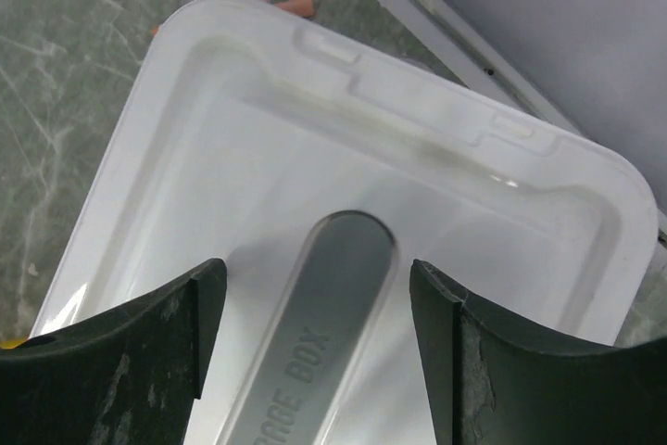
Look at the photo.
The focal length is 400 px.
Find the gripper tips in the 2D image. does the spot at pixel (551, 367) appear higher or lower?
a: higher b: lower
b
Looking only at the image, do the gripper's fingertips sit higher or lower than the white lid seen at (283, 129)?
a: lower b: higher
a
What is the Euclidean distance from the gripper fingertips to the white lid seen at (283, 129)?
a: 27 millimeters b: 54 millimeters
b
